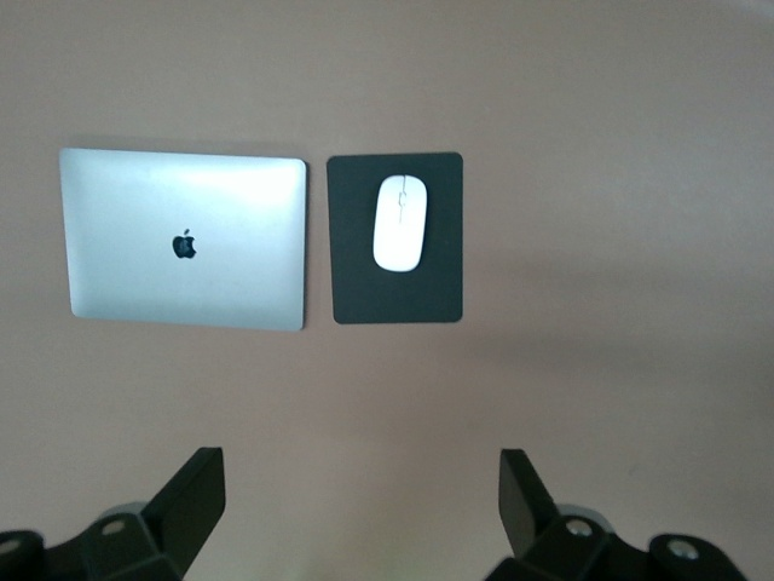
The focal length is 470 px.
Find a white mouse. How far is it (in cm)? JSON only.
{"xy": [402, 205], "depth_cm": 55.8}
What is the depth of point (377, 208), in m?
0.563
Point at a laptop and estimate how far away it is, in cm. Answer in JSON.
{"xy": [186, 239], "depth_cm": 58.2}
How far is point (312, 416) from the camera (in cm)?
63.0
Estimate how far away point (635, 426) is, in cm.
61.6
